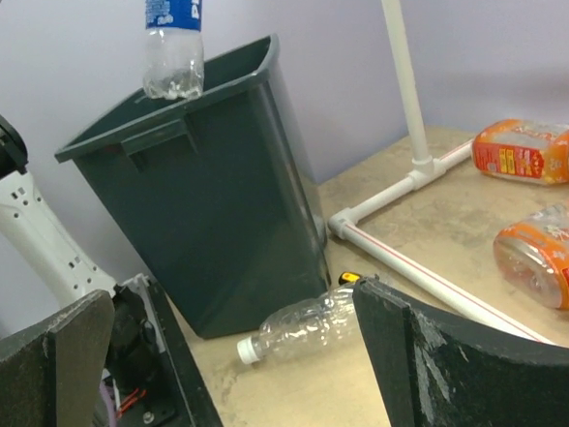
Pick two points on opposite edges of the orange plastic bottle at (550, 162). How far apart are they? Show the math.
Physical span ≈ 8.8 cm
Opposite edges: (549, 184), (553, 124)
Span in pixels = sqrt((553 - 549)^2 + (184 - 124)^2) = 60 px
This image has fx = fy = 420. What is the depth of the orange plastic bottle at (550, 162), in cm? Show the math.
Distance from the camera = focal length * physical span / span in pixels = 420 * 8.8 / 60 = 61.6 cm
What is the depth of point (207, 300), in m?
0.556
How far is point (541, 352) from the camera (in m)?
0.069
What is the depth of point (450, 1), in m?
0.760
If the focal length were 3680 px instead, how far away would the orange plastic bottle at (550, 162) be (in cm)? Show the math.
Distance from the camera = focal length * physical span / span in pixels = 3680 * 8.8 / 60 = 539.7 cm
